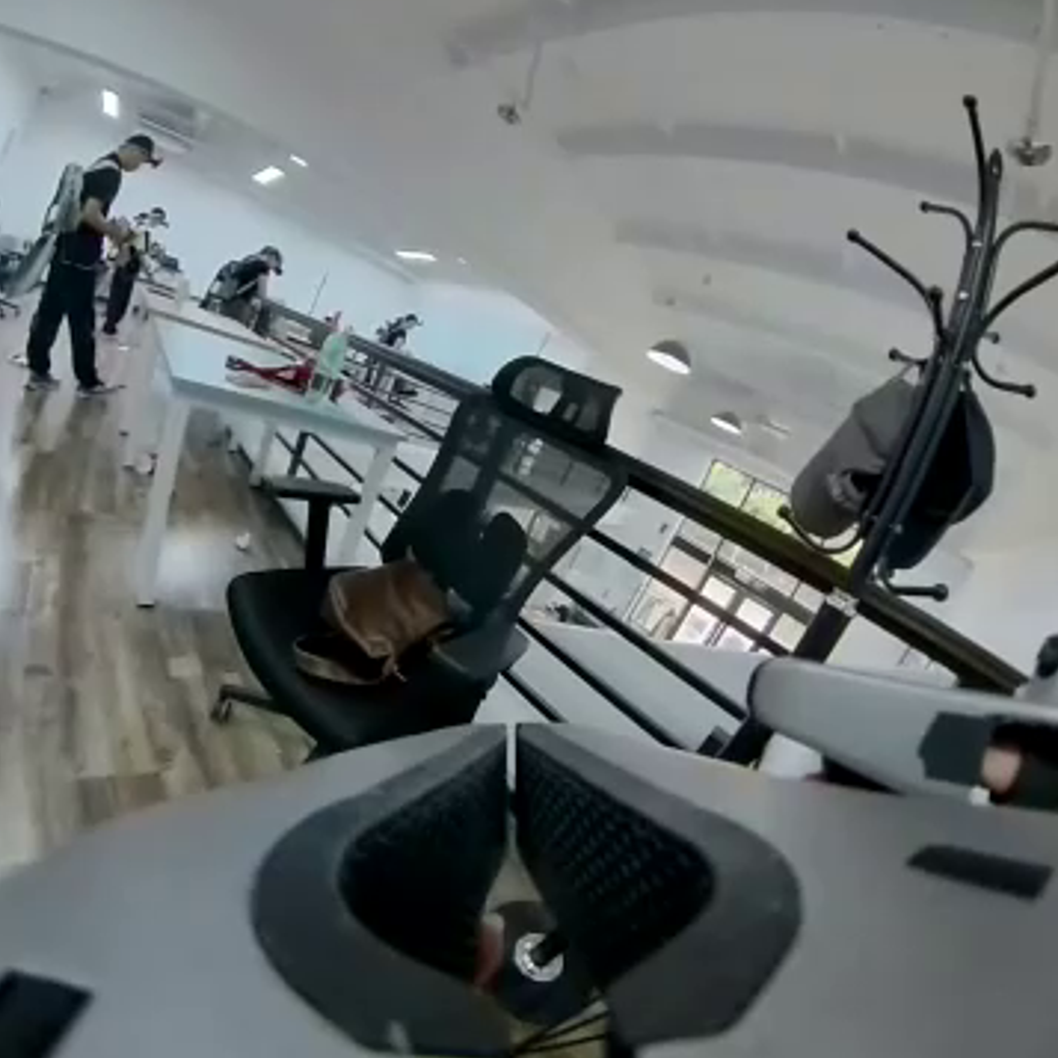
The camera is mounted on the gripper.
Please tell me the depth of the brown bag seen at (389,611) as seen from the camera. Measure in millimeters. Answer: The brown bag seen at (389,611) lies at roughly 933 mm from the camera.
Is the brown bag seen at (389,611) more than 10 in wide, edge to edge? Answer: no
